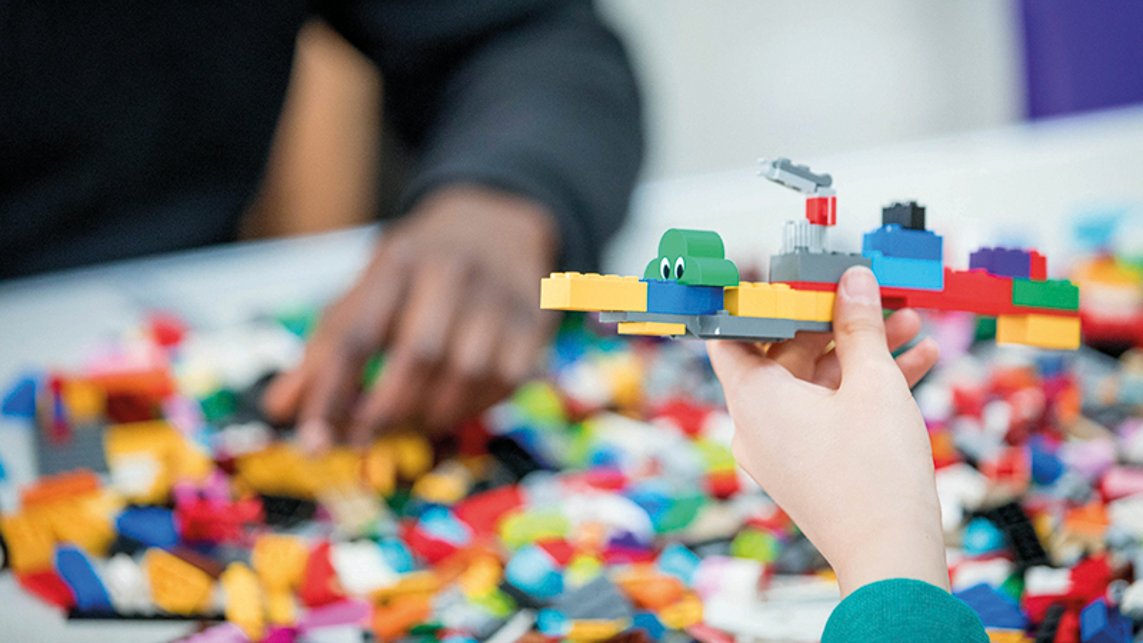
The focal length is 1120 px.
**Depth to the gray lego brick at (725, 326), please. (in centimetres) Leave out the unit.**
33.1

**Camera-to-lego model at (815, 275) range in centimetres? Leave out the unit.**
34.9

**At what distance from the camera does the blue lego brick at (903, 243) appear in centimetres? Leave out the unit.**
36.1

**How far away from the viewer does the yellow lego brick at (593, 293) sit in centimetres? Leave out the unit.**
32.0

